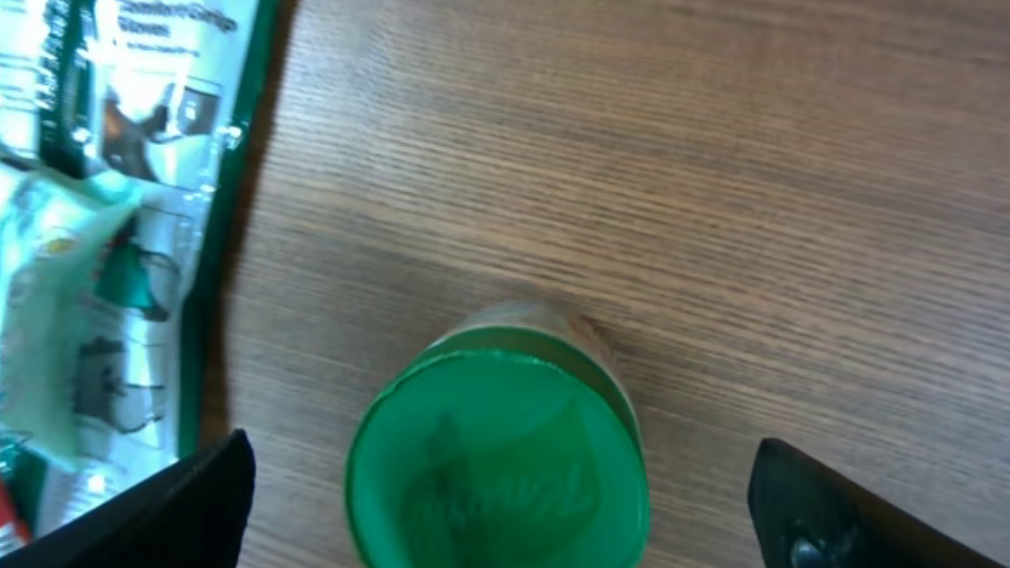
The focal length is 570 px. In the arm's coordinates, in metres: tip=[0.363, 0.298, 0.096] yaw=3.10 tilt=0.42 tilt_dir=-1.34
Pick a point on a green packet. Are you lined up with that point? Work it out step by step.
Green packet: pixel (110, 67)
Going straight down, the gripper lands at: (512, 426)
Offset right in the picture ≈ -0.154 m
Offset up in the picture ≈ 0.100 m
Picture right, in the arm's axes = (cos(yaw), sin(yaw)) = (cos(3.10), sin(3.10)) = (-0.999, 0.042)
Picture up, in the arm's axes = (-sin(yaw), cos(yaw)) = (-0.042, -0.999)
Move = offset right × picture right + offset up × picture up = -0.154 × (-0.999, 0.042) + 0.100 × (-0.042, -0.999) = (0.150, -0.106) m
New position = tip + move = (0.363, 0.298) + (0.150, -0.106) = (0.513, 0.192) m
Distance to move = √(0.150² + (-0.106)²) = 0.184 m
Lined up (within 0.02 m)? 0.184 ≥ 0.02, so no
